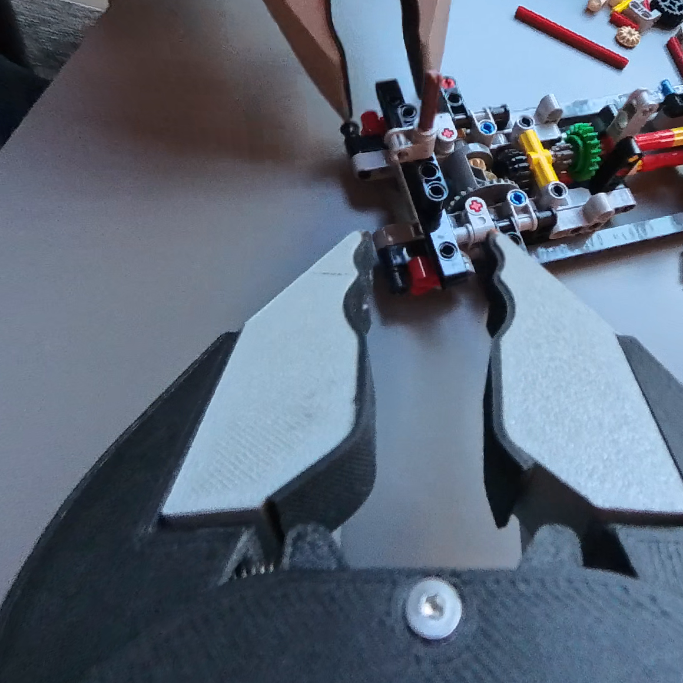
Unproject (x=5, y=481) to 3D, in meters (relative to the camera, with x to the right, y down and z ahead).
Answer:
(-0.089, 0.036, 0.158)

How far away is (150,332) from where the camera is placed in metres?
0.169

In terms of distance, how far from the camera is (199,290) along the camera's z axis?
17.3 cm

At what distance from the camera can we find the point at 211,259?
17.7 cm

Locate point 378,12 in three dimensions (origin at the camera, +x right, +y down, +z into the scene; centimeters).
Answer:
(1.8, -16.1, 21.2)

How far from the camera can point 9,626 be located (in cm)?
6.4

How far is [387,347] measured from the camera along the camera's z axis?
16.7 centimetres

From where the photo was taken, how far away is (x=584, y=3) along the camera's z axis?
0.218m

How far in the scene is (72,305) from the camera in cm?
17.2

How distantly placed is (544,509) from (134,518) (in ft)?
0.182

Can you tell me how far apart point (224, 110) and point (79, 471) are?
13.8 centimetres

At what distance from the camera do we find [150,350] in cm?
16.8

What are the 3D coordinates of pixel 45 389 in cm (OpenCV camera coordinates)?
(-8.5, 1.2, 16.4)

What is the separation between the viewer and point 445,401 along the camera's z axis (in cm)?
16.2
